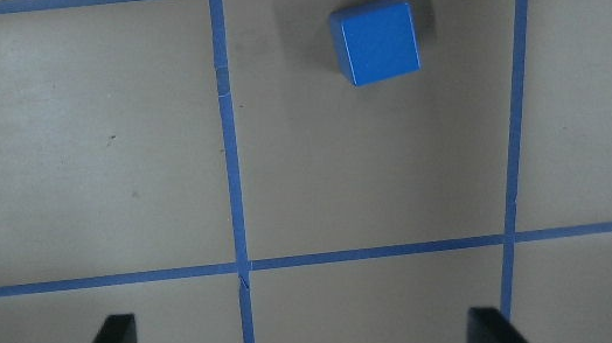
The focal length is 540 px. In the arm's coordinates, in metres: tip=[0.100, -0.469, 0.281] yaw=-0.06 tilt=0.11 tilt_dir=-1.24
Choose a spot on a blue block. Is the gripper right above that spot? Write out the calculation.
Blue block: at (374, 33)
Where the gripper would land: (257, 122)
Error right in the picture ≈ 0.081 m
Error up in the picture ≈ 0.072 m
Picture right, in the arm's axes = (cos(yaw), sin(yaw)) = (cos(-0.06), sin(-0.06)) = (0.998, -0.060)
Picture up, in the arm's axes = (-sin(yaw), cos(yaw)) = (0.060, 0.998)
Move = error right · picture right + error up · picture up = 0.081 · (0.998, -0.060) + 0.072 · (0.060, 0.998) = (0.085, 0.067) m
Target = tip + move = (0.100, -0.469) + (0.085, 0.067) = (0.185, -0.402) m
Length of the move = √(0.085² + 0.067²) = 0.108 m
Lined up (within 0.02 m)? 0.108 ≥ 0.02, so no
